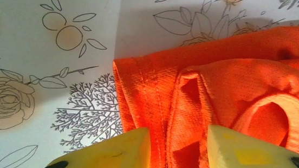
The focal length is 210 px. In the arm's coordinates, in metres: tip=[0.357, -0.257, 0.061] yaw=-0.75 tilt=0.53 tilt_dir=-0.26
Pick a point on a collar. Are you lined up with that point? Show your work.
Collar: pixel (295, 111)
Going straight down, the gripper lands at: (161, 117)
Gap right in the picture ~ 0.078 m
Gap up in the picture ~ -0.004 m
Picture right, in the arm's axes = (cos(yaw), sin(yaw)) = (cos(-0.75), sin(-0.75)) = (0.732, -0.682)
Picture up, in the arm's axes = (-sin(yaw), cos(yaw)) = (0.682, 0.732)
Move = gap right * picture right + gap up * picture up = 0.078 * (0.732, -0.682) + (-0.004) * (0.682, 0.732) = (0.054, -0.056) m
New position = tip + move = (0.357, -0.257) + (0.054, -0.056) = (0.411, -0.313) m
Length of the move = sqrt(0.054**2 + (-0.056)**2) = 0.078 m
Lined up (within 0.02 m)? 0.078 >= 0.02, so no
